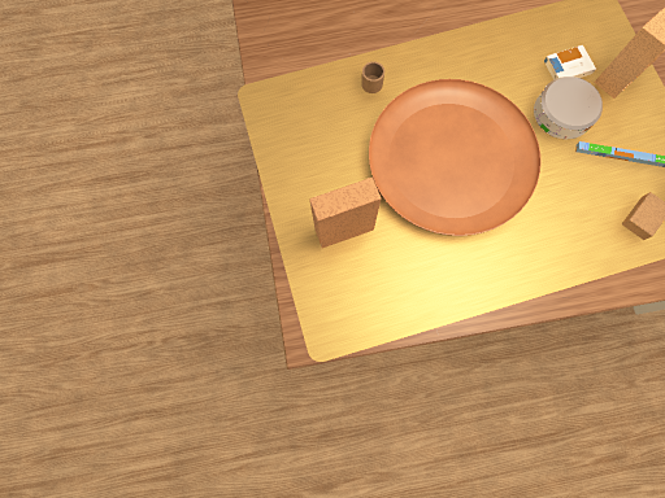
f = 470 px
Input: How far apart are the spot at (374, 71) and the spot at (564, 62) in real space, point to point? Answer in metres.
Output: 0.28
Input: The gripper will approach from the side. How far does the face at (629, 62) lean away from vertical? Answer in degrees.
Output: 0
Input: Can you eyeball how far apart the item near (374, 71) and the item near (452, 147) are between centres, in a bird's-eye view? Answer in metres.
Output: 0.17
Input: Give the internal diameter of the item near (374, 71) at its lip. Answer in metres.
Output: 0.03
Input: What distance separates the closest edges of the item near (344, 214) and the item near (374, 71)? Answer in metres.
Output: 0.19
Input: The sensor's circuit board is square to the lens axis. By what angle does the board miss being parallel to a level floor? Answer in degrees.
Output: 15
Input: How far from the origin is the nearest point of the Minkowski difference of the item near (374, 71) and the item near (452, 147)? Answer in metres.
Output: 0.03
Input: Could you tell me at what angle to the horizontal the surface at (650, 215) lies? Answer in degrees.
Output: 0
